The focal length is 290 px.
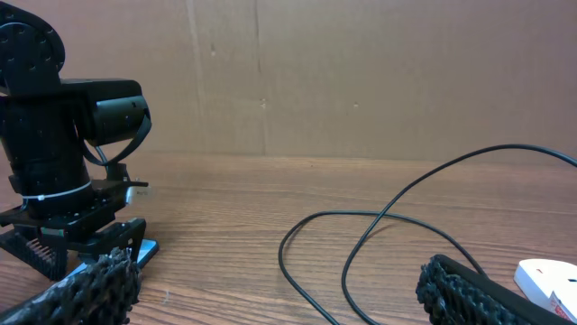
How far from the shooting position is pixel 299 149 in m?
0.640

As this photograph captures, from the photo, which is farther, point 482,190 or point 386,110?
point 386,110

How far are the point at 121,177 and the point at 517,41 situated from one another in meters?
0.643

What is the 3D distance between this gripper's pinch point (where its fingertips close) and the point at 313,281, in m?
0.254

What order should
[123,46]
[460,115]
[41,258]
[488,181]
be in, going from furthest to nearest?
[123,46] > [460,115] > [488,181] > [41,258]

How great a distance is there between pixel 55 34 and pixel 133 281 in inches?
10.23

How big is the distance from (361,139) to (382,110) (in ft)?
0.232

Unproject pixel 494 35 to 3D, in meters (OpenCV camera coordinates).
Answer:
(0.353, -0.212, 0.489)

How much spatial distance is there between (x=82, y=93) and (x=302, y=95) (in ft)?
1.308

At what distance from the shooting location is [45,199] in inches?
10.63

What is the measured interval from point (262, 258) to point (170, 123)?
452 millimetres

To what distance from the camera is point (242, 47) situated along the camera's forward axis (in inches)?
23.03

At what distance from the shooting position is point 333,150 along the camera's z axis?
0.625m

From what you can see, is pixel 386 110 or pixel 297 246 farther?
pixel 386 110

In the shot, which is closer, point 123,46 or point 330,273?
point 330,273

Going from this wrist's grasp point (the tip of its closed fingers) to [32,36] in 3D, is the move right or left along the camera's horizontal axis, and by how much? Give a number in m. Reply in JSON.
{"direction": "left", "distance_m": 0.203}

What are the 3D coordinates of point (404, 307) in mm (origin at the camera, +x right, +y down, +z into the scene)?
(118, 146, 289)

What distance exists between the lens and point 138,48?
0.630 metres

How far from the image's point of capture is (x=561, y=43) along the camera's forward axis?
0.474m

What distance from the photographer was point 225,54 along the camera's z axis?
1.959ft

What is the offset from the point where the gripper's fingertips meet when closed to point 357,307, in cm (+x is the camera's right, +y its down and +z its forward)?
(7.2, 11.0, 19.4)

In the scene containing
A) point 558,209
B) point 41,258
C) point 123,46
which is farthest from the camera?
point 123,46

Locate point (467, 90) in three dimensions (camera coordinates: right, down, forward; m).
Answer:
(0.331, -0.128, 0.529)

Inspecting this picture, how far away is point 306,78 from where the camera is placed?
58.1 centimetres

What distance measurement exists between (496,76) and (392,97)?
0.576 ft

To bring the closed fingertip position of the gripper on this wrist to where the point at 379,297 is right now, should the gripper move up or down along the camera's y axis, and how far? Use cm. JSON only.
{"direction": "down", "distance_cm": 10.6}

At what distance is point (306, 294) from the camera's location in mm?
306
